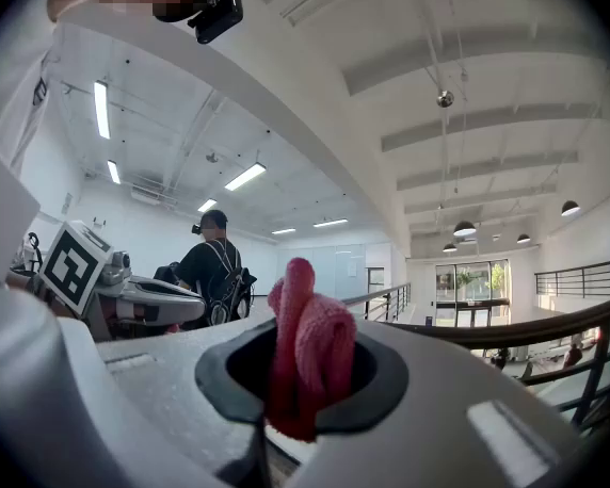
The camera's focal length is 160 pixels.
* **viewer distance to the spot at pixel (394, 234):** 323 centimeters
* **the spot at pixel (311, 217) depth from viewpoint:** 616 centimeters
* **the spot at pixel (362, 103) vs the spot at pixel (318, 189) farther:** The spot at pixel (318, 189)
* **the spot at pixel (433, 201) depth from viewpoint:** 424 centimeters
